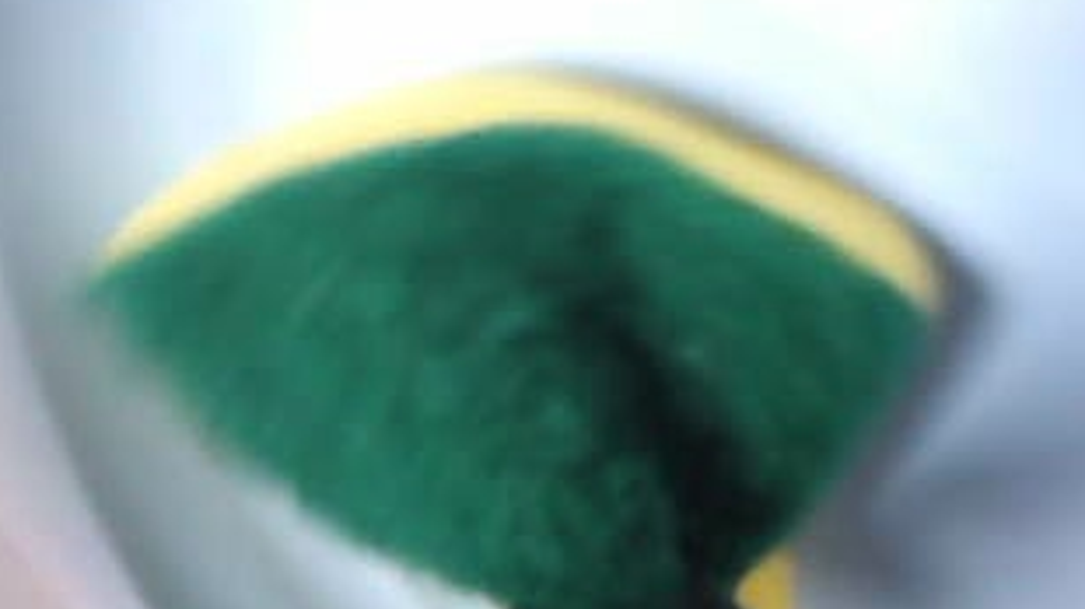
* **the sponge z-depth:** 16cm
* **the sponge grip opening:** 6cm
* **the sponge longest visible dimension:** 9cm
